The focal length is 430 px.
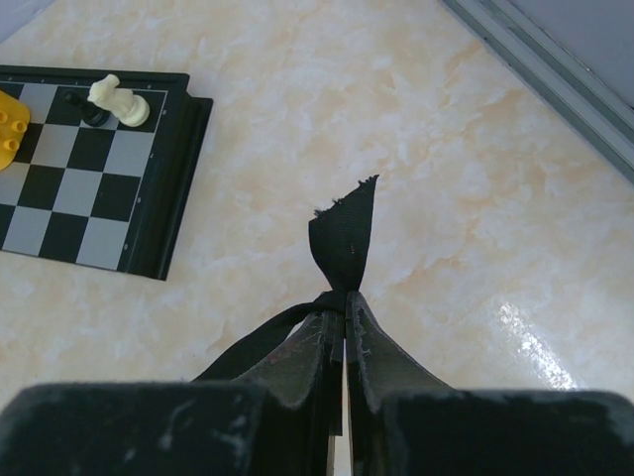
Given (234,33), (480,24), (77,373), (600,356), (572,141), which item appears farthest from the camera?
(234,33)

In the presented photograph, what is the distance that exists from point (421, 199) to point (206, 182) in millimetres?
174

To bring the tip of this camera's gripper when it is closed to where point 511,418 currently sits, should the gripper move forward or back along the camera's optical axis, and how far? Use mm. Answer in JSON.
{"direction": "back", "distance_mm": 118}

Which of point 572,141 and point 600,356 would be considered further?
point 572,141

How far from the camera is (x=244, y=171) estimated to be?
0.351 meters

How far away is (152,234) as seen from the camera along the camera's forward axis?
33.0cm

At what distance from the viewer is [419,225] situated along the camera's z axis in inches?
11.78

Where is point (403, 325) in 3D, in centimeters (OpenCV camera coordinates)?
(5.9, 5.9, 28.6)

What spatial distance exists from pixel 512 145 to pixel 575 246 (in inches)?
3.23

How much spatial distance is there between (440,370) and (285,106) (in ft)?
0.770

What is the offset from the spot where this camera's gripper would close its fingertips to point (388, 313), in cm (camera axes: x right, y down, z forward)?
(4.0, 3.1, 14.3)

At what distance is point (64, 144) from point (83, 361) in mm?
173

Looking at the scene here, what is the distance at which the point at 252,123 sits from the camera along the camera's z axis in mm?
359

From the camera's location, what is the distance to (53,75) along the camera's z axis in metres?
0.379

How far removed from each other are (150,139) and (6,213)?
13.3 centimetres

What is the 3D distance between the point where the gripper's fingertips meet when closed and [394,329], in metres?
0.151

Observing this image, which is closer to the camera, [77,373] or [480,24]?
[480,24]

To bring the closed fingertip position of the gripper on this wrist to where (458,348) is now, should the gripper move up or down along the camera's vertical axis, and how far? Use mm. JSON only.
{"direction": "down", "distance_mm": 51}

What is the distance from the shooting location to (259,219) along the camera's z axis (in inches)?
13.25

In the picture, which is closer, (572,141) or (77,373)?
(572,141)

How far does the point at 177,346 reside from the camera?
1.088ft

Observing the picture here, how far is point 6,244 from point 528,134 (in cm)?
40.3

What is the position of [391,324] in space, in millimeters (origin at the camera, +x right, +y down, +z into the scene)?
(51, 59, 289)

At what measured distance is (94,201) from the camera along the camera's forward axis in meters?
0.337

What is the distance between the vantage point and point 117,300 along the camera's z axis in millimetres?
356

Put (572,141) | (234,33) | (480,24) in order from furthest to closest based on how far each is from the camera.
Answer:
1. (234,33)
2. (480,24)
3. (572,141)

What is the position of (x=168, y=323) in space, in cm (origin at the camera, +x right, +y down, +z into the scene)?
(-11.3, 6.6, 33.8)
